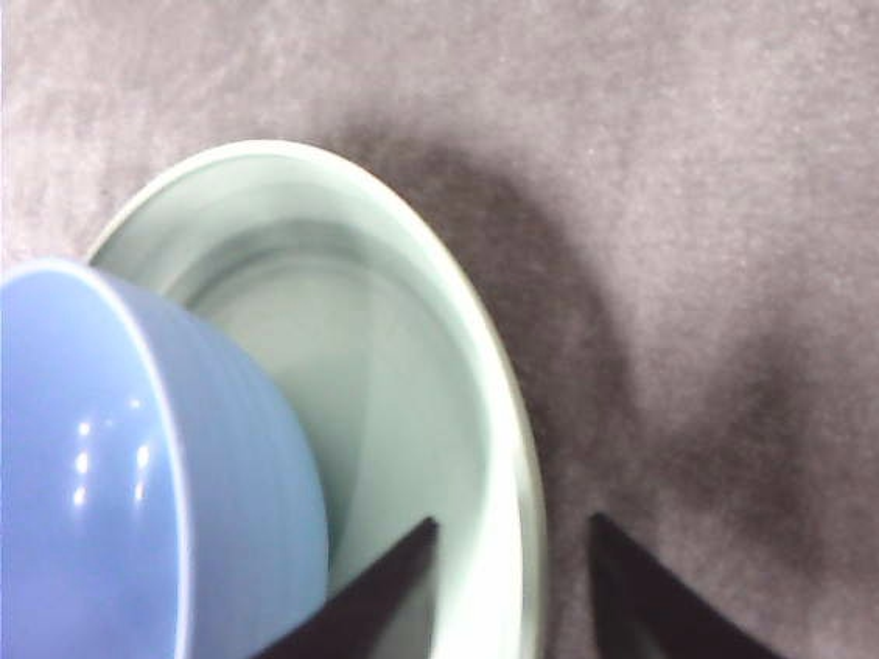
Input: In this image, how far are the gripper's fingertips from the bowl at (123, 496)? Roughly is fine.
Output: 5 in
